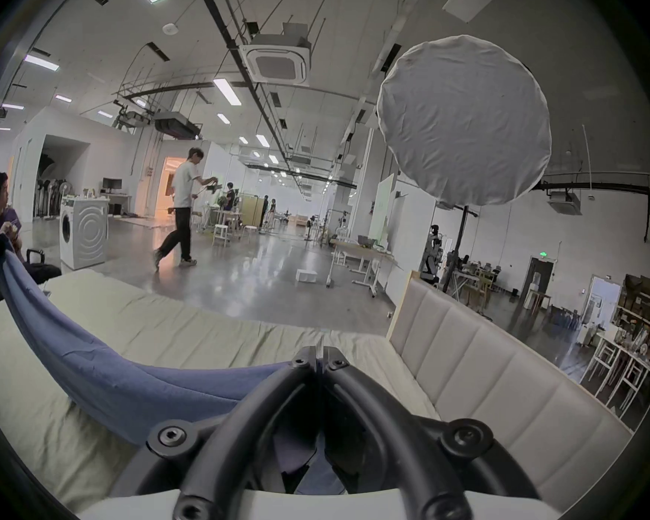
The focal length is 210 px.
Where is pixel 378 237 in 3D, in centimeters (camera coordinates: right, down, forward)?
(99.9, -42.0, 385.8)

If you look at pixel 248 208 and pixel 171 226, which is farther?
pixel 248 208

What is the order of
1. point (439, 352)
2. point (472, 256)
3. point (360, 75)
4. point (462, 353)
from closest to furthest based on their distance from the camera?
point (462, 353), point (439, 352), point (360, 75), point (472, 256)

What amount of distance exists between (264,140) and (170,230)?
4.450m

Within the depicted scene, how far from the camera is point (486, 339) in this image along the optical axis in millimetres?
465

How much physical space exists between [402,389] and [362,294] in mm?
2731

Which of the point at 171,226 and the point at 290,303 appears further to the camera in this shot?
the point at 171,226

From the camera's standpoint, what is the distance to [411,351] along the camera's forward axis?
31.39 inches

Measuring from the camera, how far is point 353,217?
5859mm

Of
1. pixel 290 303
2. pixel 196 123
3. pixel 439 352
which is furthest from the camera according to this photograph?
pixel 196 123

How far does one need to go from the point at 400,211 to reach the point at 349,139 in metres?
4.301

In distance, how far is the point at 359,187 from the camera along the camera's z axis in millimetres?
5783

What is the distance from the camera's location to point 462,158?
29.88 inches

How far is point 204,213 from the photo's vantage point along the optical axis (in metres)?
5.748

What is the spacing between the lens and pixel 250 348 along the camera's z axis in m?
0.732

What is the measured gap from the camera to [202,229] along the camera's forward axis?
220.96 inches

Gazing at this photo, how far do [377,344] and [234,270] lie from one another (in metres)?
2.751

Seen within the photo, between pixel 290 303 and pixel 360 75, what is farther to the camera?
pixel 360 75

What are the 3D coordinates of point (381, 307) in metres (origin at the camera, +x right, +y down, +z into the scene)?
(0.811, 0.675, 2.923)

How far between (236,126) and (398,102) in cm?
762.7

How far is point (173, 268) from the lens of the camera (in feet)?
8.294

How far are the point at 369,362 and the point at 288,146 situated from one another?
831.5cm

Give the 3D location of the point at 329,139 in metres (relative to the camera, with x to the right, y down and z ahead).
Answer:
(0.189, -4.500, 7.065)
